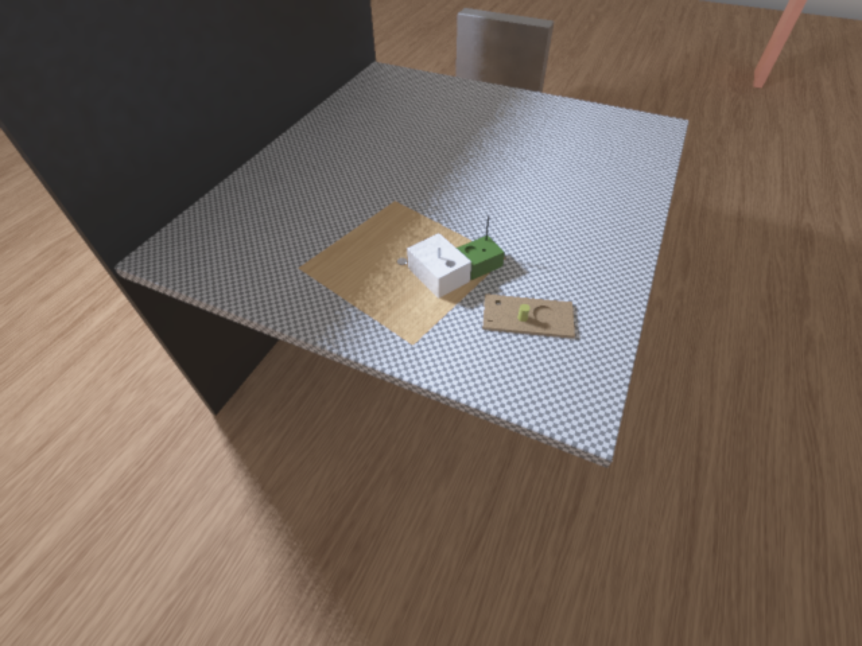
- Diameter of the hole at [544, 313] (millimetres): 44
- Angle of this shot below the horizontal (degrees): 50
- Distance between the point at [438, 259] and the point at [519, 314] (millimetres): 196
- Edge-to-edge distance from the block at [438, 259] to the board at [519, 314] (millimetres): 51
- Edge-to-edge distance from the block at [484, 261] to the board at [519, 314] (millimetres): 52
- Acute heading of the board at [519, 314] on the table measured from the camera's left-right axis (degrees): 8
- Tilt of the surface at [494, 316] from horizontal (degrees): 0
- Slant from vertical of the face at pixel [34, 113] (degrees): 0
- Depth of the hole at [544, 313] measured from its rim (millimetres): 6
